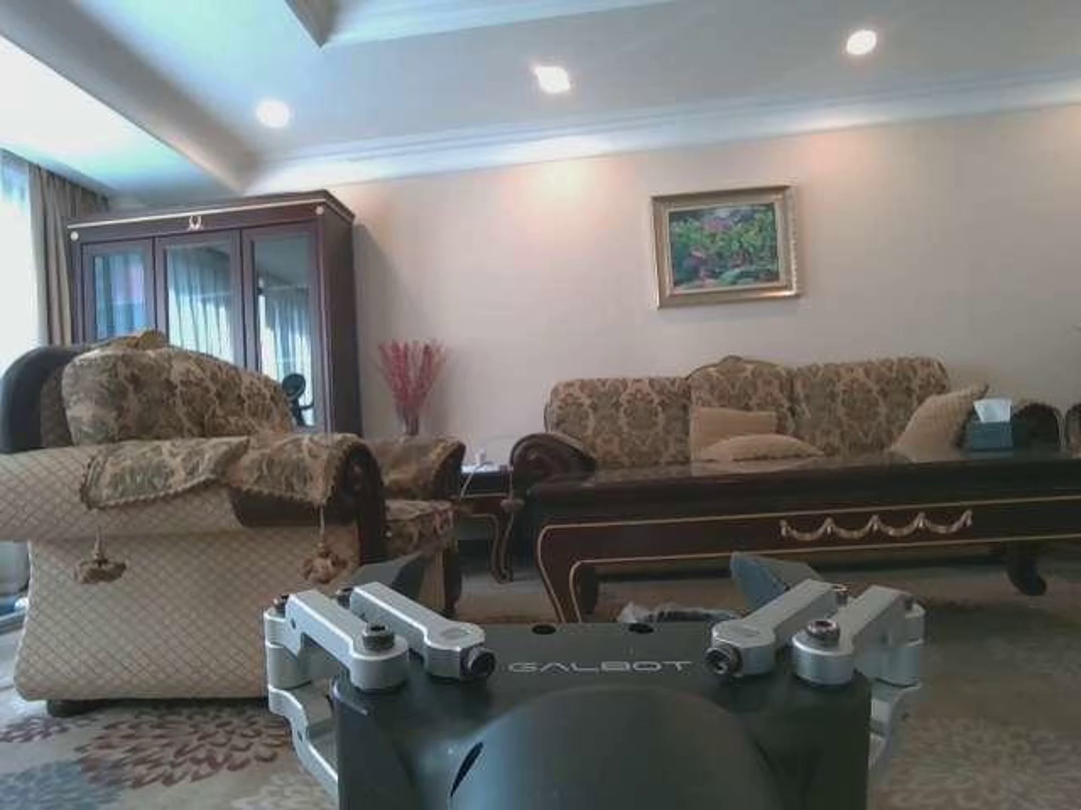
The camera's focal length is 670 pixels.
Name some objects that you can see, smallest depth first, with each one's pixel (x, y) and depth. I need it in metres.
- patterned rug: [995, 724]; 1.319 m
- patterned sofa: [162, 500]; 1.496 m
- blue tissue box: [982, 436]; 1.975 m
- beige throw pillow: [762, 446]; 2.910 m
- beige throw pillow: [936, 426]; 2.975 m
- wooden side table: [485, 491]; 3.062 m
- patterned sofa: [860, 407]; 3.376 m
- beige throw pillow: [708, 426]; 3.397 m
- dark wood cabinet: [266, 284]; 3.727 m
- beige curtain: [54, 199]; 3.832 m
- gold framed painting: [713, 247]; 3.845 m

